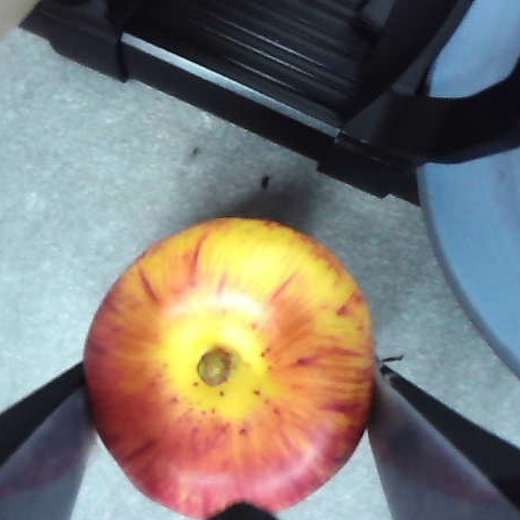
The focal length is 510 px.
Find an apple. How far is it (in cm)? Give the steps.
Location: (229, 360)
Edge pixels: (86, 378), (373, 354)
Size in the image = √((373 − 86)² + (378 − 354)²) = 288 px
Real size ≈ 6.3 cm
Depth = focal length × real size ÷ size in the image = 510 × 6.3 ÷ 288 = 11.2 cm
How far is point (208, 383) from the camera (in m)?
0.110
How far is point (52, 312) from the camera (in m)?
0.172
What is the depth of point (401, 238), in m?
0.170
